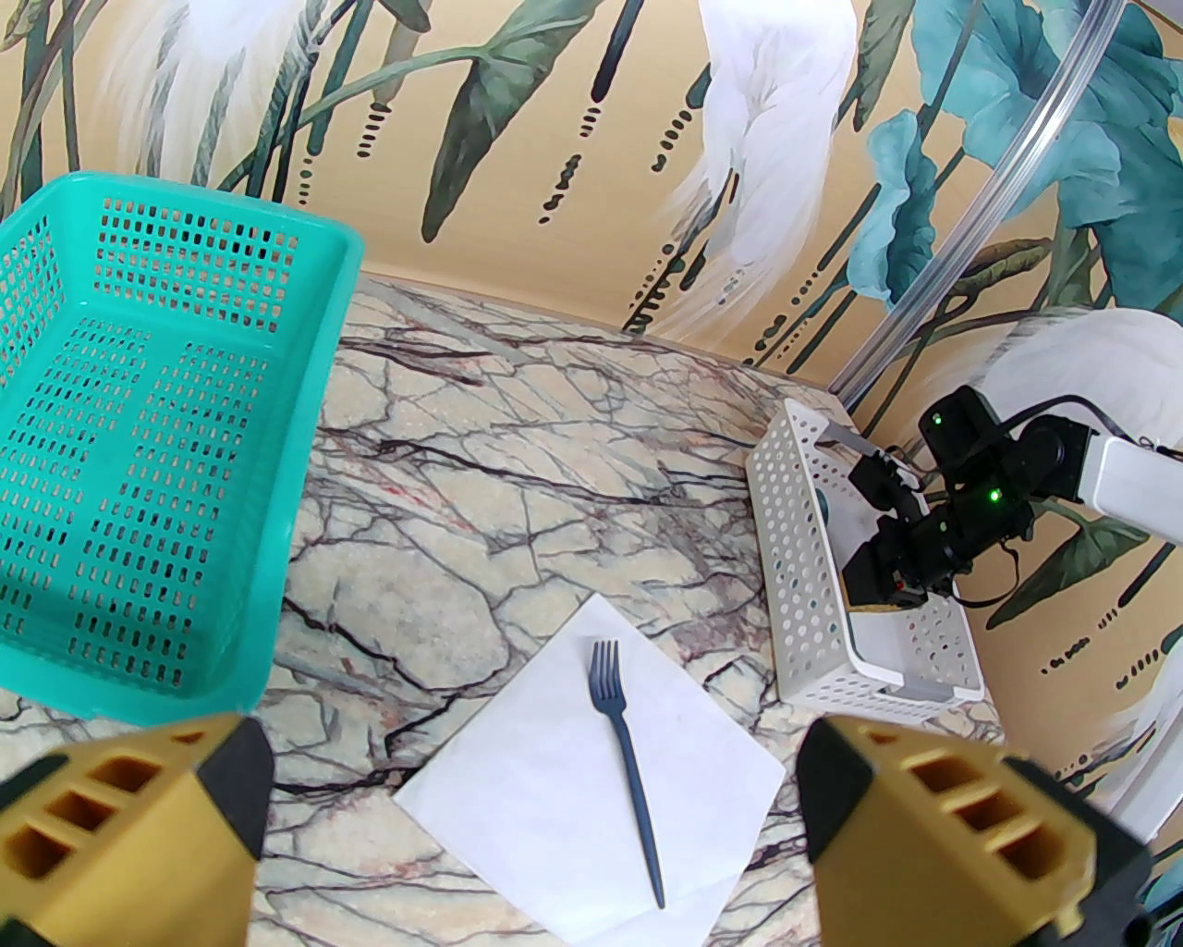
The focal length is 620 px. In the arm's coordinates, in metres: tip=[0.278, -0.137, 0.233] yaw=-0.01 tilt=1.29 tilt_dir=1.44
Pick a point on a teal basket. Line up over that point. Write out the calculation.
Teal basket: at (298, 461)
Where the gripper would land: (335, 861)
Error right in the image ≈ -0.051 m
Error up in the image ≈ 0.149 m
Image right, in the arm's axes = (cos(yaw), sin(yaw)) = (cos(-0.01), sin(-0.01)) = (1.000, -0.010)
Image up, in the arm's axes = (-sin(yaw), cos(yaw)) = (0.010, 1.000)
Move = error right * image right + error up * image up = -0.051 * (1.000, -0.010) + 0.149 * (0.010, 1.000) = (-0.050, 0.150) m
New position = tip + move = (0.278, -0.137) + (-0.050, 0.150) = (0.228, 0.013) m
Distance to move = sqrt((-0.050)^2 + 0.150^2) = 0.158 m
Lined up to begin with (within 0.02 m)? 0.158 >= 0.02, so no
